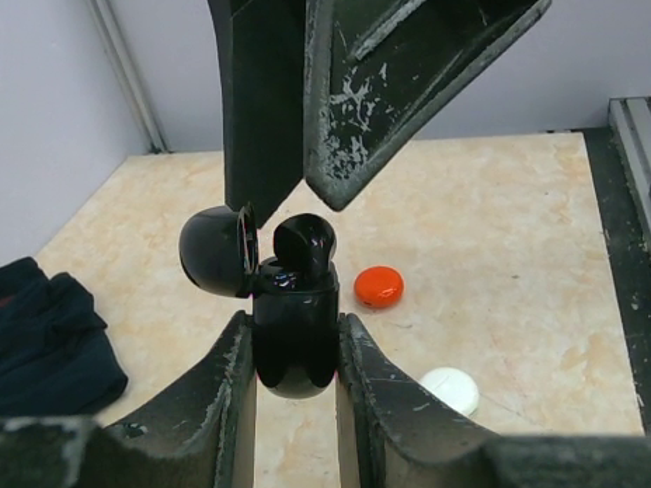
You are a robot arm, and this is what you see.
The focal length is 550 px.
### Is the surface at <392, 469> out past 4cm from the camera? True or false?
true

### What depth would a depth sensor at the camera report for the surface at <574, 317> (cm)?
49.1

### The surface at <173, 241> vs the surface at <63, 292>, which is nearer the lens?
surface at <63, 292>

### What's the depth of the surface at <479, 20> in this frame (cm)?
14.7

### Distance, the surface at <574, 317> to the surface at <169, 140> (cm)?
75.0

